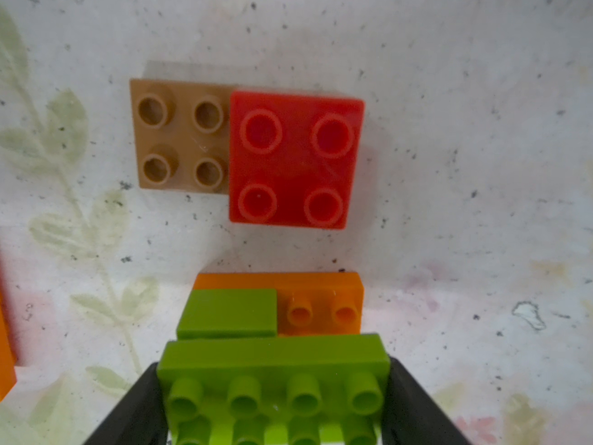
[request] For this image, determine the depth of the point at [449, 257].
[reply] Roughly 5 inches
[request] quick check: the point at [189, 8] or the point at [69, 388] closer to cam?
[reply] The point at [189, 8]
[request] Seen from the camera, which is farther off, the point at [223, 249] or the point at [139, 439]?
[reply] The point at [223, 249]
